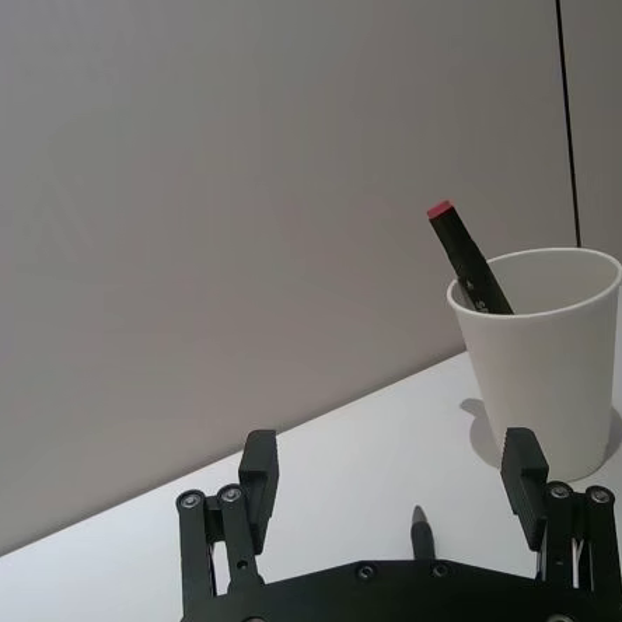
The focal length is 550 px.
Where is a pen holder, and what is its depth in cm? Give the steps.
Pixel: (542, 359)
Endpoints: (469, 355), (612, 368)
Apparent span = √((612 - 469)² + (368 - 355)²) = 144 px
Physical span ≈ 7.2 cm
Distance from the camera = focal length × physical span / apparent span = 550 × 7.2 / 144 = 27.5 cm
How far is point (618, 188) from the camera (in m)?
0.49
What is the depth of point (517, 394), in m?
0.28
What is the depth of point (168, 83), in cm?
32.7
